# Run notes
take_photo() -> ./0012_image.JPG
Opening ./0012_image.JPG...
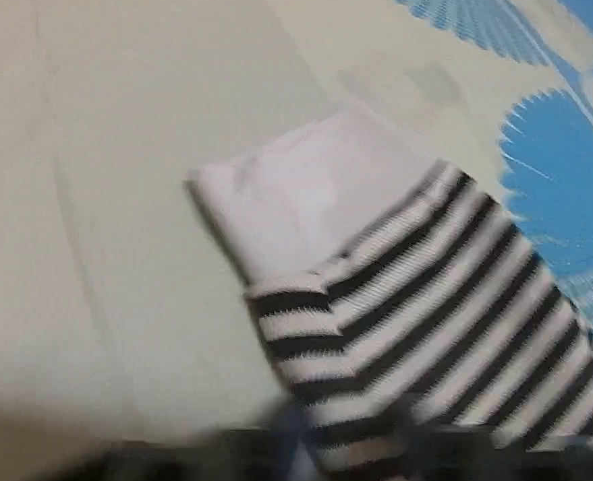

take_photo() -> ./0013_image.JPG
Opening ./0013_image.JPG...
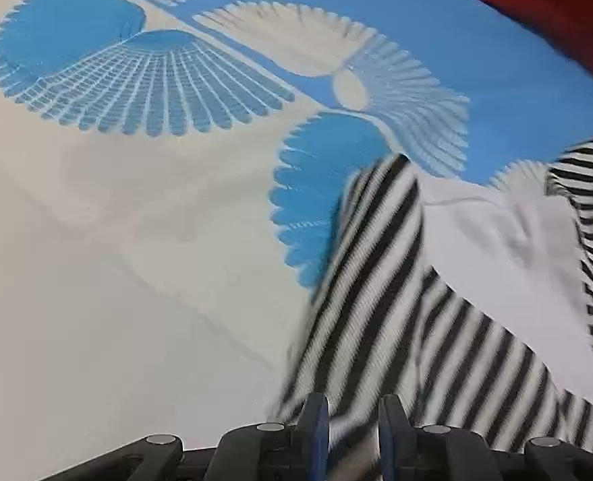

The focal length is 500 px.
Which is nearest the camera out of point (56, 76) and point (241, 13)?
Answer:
Point (56, 76)
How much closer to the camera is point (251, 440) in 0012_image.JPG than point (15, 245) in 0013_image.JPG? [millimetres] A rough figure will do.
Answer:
165 millimetres
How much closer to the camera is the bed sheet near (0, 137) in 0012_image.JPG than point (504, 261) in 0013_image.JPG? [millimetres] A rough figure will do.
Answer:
156 millimetres
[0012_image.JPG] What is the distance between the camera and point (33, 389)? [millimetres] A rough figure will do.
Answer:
155 millimetres
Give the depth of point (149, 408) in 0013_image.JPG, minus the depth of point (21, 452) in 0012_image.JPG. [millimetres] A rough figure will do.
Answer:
91 millimetres
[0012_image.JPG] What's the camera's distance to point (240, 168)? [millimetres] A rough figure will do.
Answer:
222 millimetres
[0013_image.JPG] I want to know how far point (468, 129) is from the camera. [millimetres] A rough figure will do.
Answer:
444 millimetres
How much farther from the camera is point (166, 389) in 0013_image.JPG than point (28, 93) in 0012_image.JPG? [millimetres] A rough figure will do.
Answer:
33 millimetres
